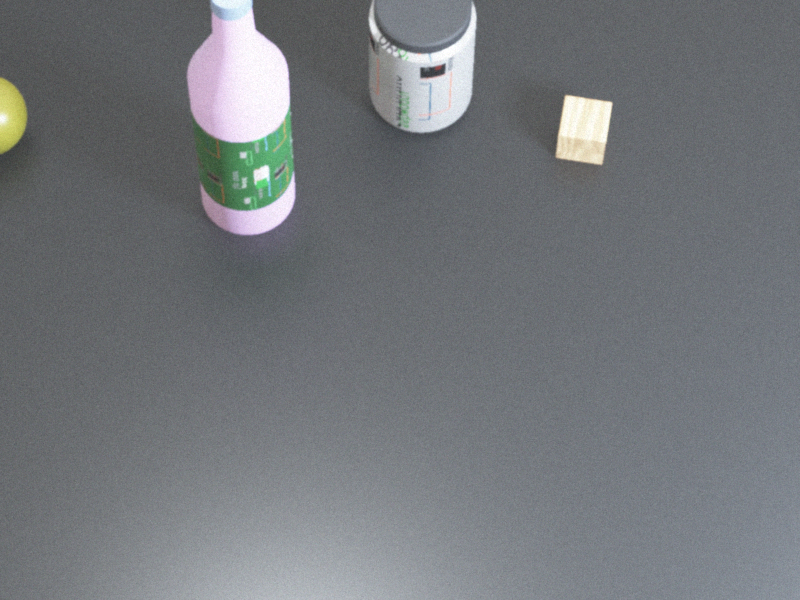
Along the camera's viewing axis, the block at (583, 129) is 2.2 metres out.
From where the picture was taken, the point at (547, 236) is about 2.2 metres away.
From where the picture was taken, the point at (652, 453) is about 2.1 metres away.
The range from the camera to the bottle at (241, 123) is 2.0 metres.
